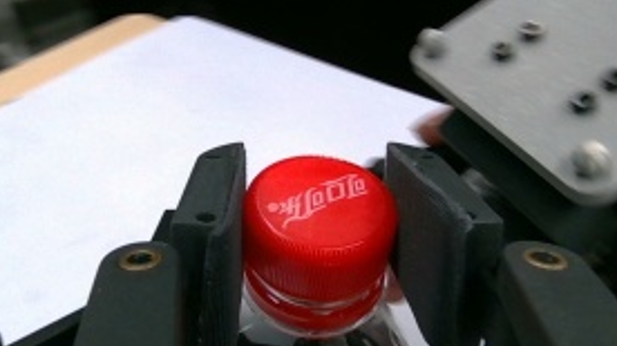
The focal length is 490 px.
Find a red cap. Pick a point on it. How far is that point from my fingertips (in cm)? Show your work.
Where the fingertips would meet: at (327, 189), depth: about 11.2 cm
Red cap: at (318, 219), depth: about 9.3 cm
Ahead = object depth - fingertip depth = 9.3 - 11.2 = -1.9 cm
Right of the fingertips: about -0.3 cm
Down from the fingertips: about 0.6 cm
Distance = sqrt(ahead^2 + right^2 + down^2) = sqrt((-1.9)^2 + (-0.3)^2 + 0.6^2) = 2.0 cm
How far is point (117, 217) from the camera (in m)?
0.381
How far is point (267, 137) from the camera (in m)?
0.460
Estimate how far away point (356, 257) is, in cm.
8.9
